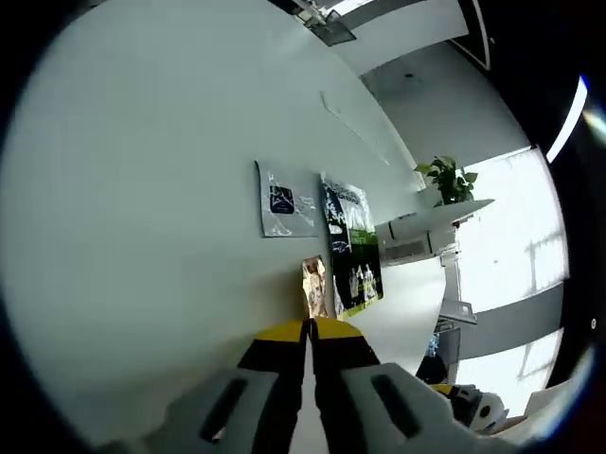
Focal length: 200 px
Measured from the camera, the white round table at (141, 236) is 0.08 meters away.
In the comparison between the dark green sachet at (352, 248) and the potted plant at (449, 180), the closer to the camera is the dark green sachet.
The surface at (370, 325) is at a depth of 0.22 meters.
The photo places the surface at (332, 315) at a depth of 0.17 meters.
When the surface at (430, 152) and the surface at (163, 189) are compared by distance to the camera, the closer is the surface at (163, 189).
